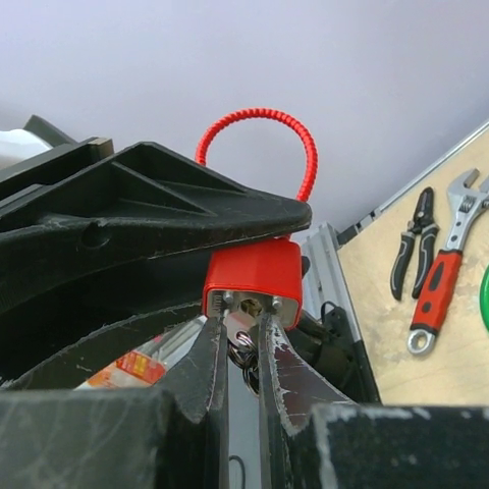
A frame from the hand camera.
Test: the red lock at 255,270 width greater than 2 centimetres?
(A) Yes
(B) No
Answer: (A)
